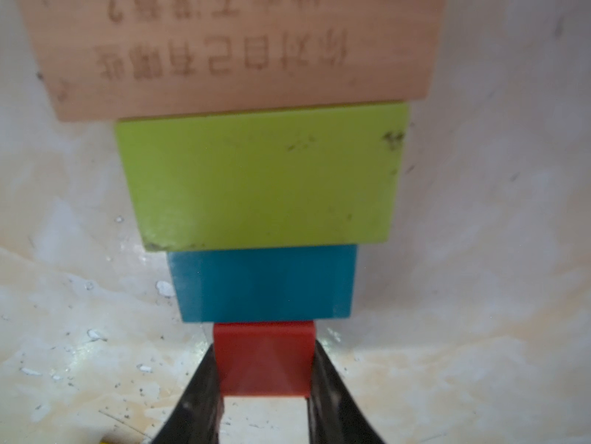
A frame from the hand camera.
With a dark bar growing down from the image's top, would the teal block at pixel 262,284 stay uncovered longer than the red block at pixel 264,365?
no
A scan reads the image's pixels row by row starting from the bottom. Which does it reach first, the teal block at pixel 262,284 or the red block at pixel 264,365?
the red block
